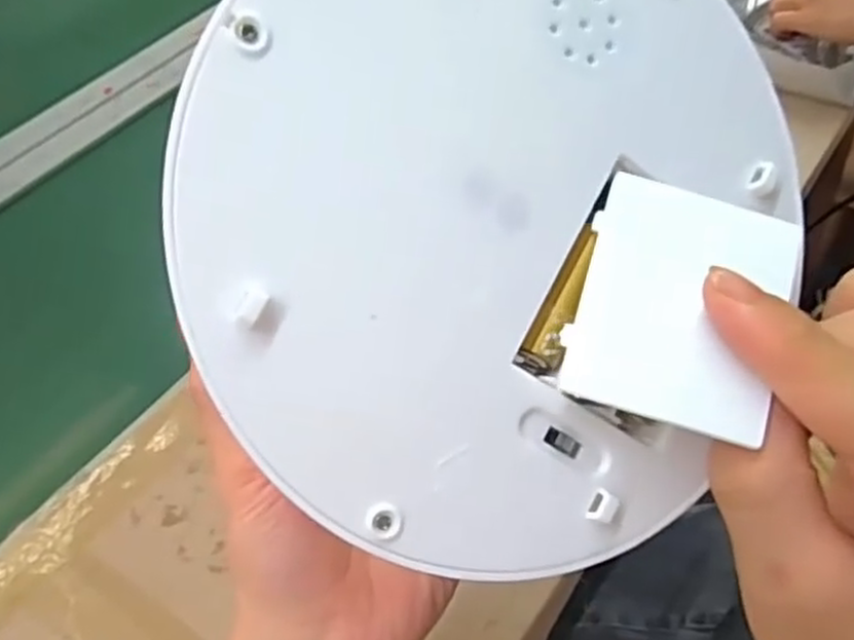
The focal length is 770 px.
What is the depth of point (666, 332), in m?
0.173
